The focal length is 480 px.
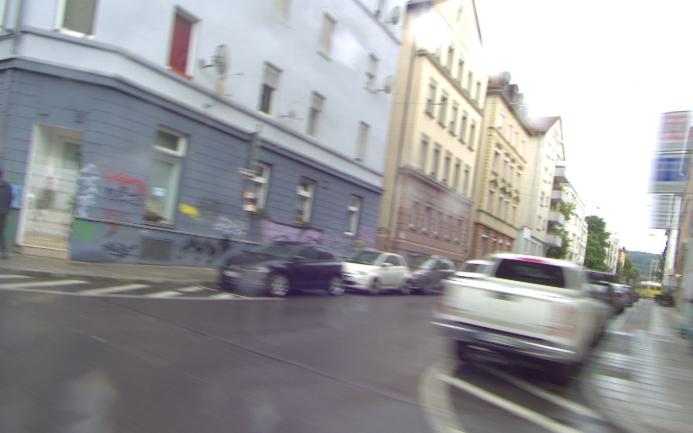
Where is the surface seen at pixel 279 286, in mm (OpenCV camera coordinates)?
(-1682, 1722, 12307)

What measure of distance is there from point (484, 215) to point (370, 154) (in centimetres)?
1826

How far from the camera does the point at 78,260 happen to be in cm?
1254

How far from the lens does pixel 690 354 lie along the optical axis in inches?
430

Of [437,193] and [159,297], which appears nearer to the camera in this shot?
[159,297]

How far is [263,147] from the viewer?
17467 millimetres

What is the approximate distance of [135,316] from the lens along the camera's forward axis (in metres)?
7.72

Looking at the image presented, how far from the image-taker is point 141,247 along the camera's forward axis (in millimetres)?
13761

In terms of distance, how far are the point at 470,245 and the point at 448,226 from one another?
6.04 meters

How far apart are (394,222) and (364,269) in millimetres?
11497

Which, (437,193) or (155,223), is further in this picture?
(437,193)

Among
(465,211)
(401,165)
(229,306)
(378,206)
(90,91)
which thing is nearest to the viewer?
(229,306)

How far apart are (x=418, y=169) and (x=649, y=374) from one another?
848 inches

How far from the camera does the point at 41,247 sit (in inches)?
496

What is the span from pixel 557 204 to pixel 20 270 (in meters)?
62.9

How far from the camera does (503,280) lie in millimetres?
7909

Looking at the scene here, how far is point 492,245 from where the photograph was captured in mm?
42184

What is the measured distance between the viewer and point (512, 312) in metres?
6.20

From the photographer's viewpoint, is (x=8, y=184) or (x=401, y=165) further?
(x=401, y=165)

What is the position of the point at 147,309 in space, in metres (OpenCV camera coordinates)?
(-3.43, 1.56, 8.41)

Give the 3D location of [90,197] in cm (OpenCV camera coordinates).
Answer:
(-653, -44, 1273)

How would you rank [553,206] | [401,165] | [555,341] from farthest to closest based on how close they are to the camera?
[553,206] → [401,165] → [555,341]

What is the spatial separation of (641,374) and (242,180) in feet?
42.6
